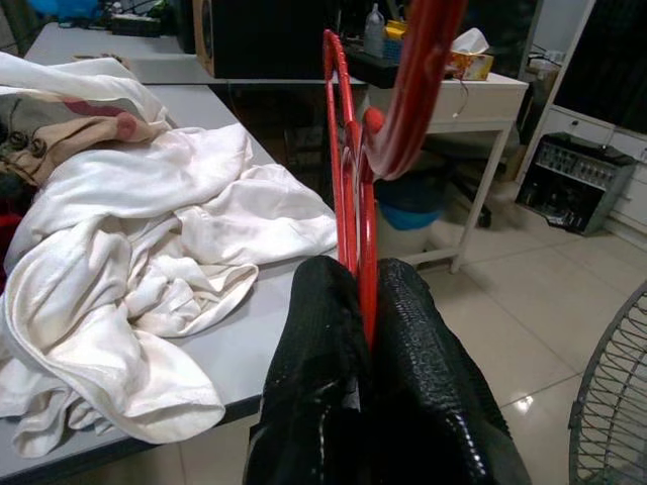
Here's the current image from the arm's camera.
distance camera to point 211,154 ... 40 cm
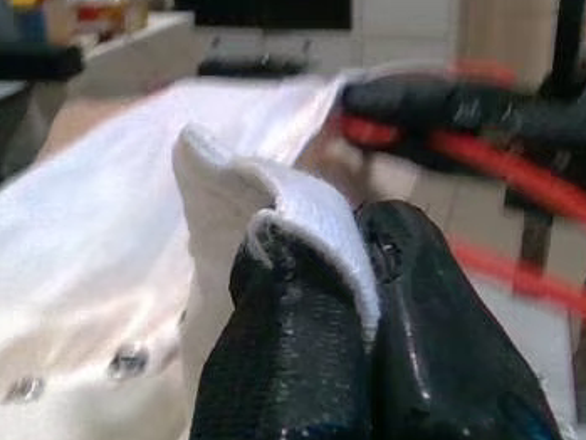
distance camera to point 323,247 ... 7 cm
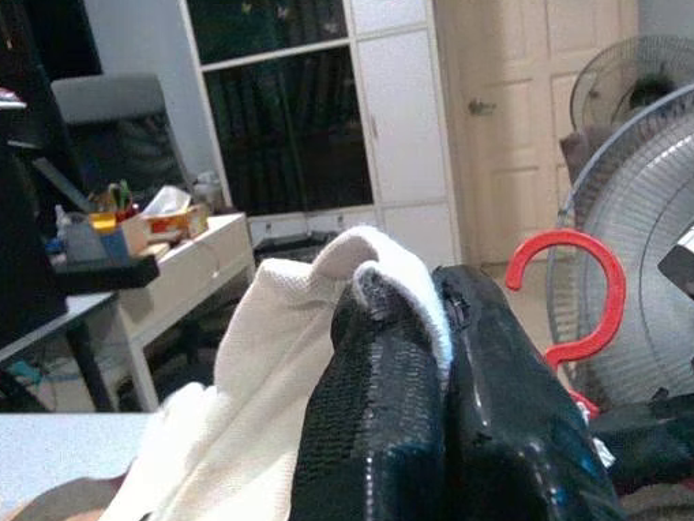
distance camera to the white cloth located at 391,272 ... 7 cm
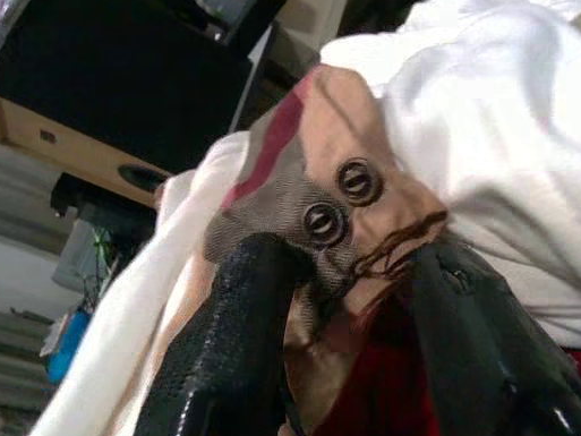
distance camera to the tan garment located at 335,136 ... 11 cm
